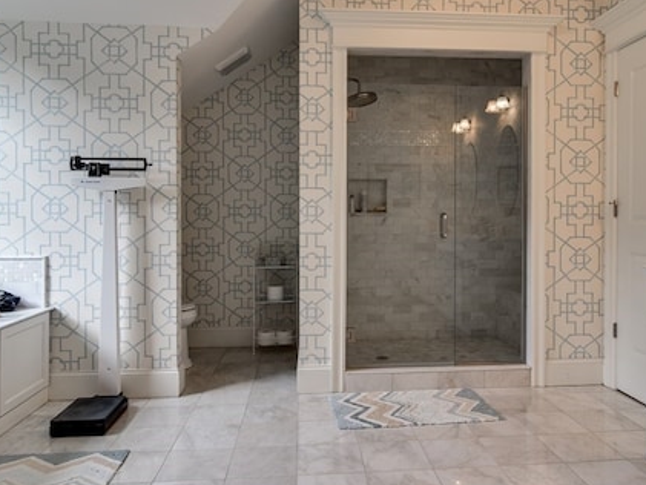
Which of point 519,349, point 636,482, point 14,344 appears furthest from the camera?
point 519,349

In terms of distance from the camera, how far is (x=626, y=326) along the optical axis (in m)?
3.12

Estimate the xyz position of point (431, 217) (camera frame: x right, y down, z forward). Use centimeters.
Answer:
(84, -19, 390)

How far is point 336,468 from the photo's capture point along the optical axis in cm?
233

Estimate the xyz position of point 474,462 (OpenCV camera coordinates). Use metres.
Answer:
(0.69, 1.00, 2.33)

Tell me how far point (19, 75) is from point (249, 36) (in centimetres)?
146

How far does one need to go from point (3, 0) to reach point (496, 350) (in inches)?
148

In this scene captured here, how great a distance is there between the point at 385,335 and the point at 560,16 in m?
2.47

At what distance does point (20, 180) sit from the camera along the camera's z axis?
10.9ft

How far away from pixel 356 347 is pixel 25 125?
2496mm

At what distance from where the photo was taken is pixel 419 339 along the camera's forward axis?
382cm

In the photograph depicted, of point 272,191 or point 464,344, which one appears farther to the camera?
point 272,191

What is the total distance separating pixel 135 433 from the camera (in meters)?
2.82

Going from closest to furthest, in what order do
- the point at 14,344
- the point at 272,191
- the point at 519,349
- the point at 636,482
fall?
1. the point at 636,482
2. the point at 14,344
3. the point at 519,349
4. the point at 272,191

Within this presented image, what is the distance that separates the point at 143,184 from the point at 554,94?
2.67 m

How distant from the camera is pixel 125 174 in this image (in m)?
3.30

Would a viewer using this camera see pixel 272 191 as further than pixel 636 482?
Yes

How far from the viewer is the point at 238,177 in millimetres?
4613

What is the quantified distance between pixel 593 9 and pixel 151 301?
11.3 ft

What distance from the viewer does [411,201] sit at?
12.8 ft

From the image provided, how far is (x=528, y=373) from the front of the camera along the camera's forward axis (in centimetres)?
338

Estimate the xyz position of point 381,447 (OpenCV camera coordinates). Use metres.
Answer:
(0.29, 0.99, 2.54)
